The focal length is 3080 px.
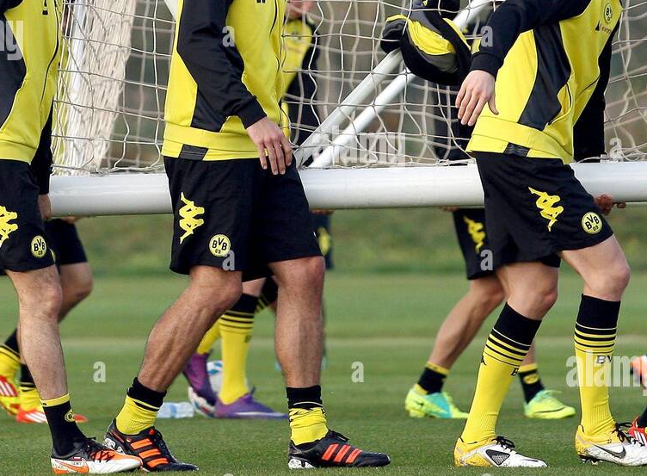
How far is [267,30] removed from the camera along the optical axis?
11.9m

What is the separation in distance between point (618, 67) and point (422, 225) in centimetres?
4104

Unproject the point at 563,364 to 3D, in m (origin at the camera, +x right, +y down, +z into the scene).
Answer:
(1.84, 0.97, 23.58)

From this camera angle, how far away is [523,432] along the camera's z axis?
48.8 feet

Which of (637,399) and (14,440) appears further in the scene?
(637,399)

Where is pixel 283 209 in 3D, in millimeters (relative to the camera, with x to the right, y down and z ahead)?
(-154, -109, 11869)

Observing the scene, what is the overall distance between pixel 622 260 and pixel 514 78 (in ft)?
2.78

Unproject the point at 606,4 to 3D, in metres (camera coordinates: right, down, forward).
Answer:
(1.11, -0.91, 12.02)

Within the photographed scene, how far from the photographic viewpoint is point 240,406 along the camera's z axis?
16679mm

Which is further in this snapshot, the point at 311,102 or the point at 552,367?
the point at 552,367

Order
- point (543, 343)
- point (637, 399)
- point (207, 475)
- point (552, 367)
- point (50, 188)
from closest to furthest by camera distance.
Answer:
point (207, 475) < point (50, 188) < point (637, 399) < point (552, 367) < point (543, 343)

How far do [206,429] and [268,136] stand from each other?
167 inches

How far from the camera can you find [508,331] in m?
12.1

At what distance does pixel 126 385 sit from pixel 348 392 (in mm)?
1958

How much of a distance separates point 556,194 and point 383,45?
1906 mm

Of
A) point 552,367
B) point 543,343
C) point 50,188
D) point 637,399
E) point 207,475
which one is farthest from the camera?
point 543,343

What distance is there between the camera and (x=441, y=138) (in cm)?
1583

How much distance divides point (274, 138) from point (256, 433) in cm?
376

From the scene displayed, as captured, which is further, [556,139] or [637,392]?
[637,392]

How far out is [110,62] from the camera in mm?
15931

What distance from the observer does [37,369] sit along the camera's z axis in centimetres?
1166

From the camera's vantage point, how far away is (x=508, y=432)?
48.9 ft

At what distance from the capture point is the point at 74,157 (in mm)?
15566
